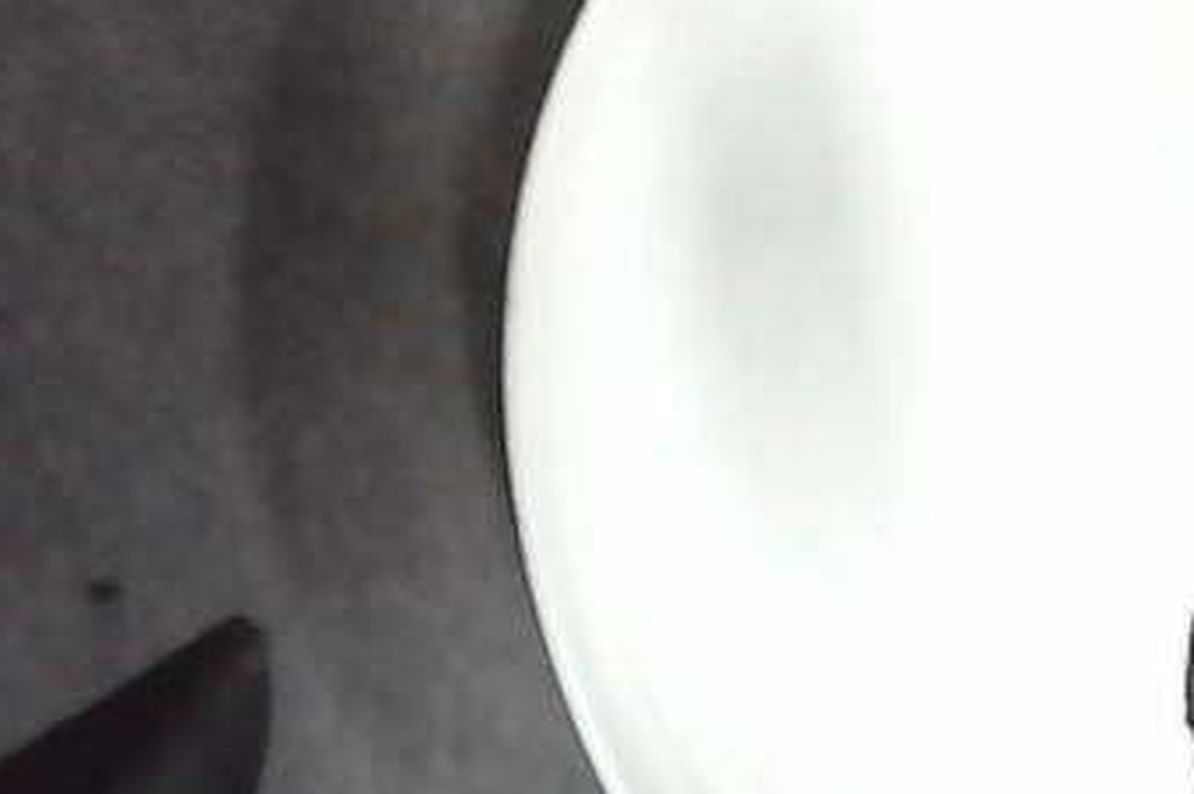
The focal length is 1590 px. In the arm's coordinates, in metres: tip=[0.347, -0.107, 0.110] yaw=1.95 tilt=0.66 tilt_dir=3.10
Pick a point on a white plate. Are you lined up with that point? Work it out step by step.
White plate: pixel (1129, 344)
Spot straight below the gripper: (568, 660)
Gap right in the image ≈ 0.088 m
Gap up in the image ≈ 0.046 m
Image right, in the arm's axes = (cos(yaw), sin(yaw)) = (cos(1.95), sin(1.95)) = (-0.370, 0.929)
Image up, in the arm's axes = (-sin(yaw), cos(yaw)) = (-0.929, -0.370)
Move = gap right × image right + gap up × image up = 0.088 × (-0.370, 0.929) + 0.046 × (-0.929, -0.370) = (-0.075, 0.065) m
Goal = tip + move = (0.347, -0.107) + (-0.075, 0.065) = (0.272, -0.042) m
Length of the move = √((-0.075)² + 0.065²) = 0.099 m
Lined up (within 0.02 m)? 0.099 ≥ 0.02, so no
